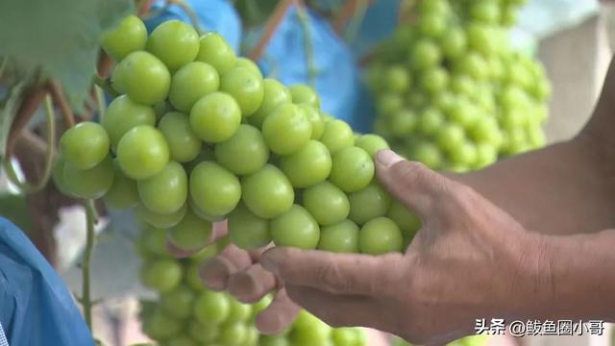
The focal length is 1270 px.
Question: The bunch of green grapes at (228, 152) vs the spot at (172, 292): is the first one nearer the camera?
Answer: yep

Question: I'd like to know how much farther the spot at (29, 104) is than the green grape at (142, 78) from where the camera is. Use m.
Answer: Relative to the camera, the spot at (29, 104) is deeper than the green grape at (142, 78) by 0.120 meters.

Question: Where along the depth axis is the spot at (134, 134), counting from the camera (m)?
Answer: The spot at (134, 134) appears at a camera distance of 0.614 meters.

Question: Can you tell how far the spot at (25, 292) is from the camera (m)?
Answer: The distance from the camera to the spot at (25, 292) is 0.693 meters.

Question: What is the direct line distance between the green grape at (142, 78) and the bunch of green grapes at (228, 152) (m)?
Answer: The bunch of green grapes at (228, 152) lies at a distance from the green grape at (142, 78) of about 0.055 meters.

